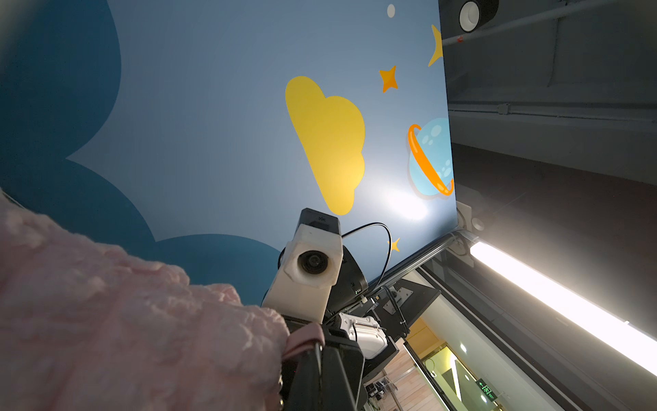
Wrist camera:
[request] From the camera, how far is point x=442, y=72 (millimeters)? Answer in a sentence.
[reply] Along the camera's viewing axis, point x=442, y=72 is 603 millimeters out.
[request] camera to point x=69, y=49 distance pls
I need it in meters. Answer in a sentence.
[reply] Point x=69, y=49 appears at a camera distance of 0.362 meters.
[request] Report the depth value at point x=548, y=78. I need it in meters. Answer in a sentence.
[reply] Point x=548, y=78 sits 1.659 meters from the camera.
